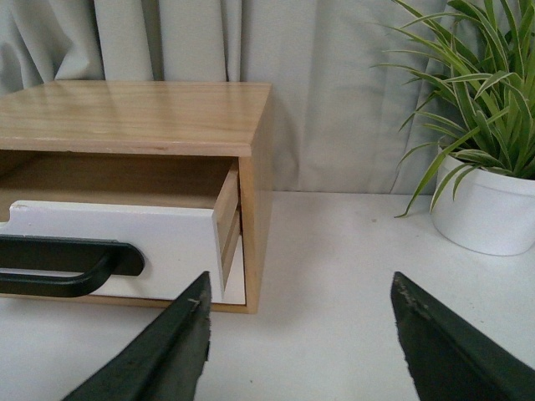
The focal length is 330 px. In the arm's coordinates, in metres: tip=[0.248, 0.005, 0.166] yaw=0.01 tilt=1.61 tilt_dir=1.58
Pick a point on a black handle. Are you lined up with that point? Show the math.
Black handle: pixel (30, 252)
Where the gripper would land if lowered vertically: below the picture
Gap right in the picture ≈ -0.174 m
Gap up in the picture ≈ 0.108 m
Picture right, in the arm's axes = (cos(yaw), sin(yaw)) = (cos(0.01), sin(0.01)) = (1.000, 0.010)
Picture up, in the arm's axes = (-sin(yaw), cos(yaw)) = (-0.010, 1.000)
Move = gap right × picture right + gap up × picture up = -0.174 × (1.000, 0.010) + 0.108 × (-0.010, 1.000) = (-0.175, 0.106) m
Goal = tip + move = (0.248, 0.005) + (-0.175, 0.106) = (0.073, 0.111) m
Distance to move = √((-0.175)² + 0.106²) = 0.205 m
Lined up (within 0.02 m)? 0.205 ≥ 0.02, so no
